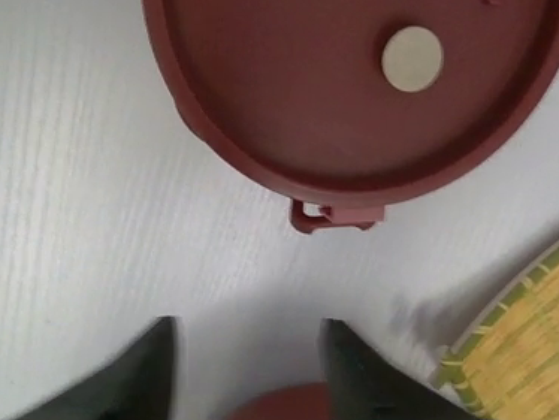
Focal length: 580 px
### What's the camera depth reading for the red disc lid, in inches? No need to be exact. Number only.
8

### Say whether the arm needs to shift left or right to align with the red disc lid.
right

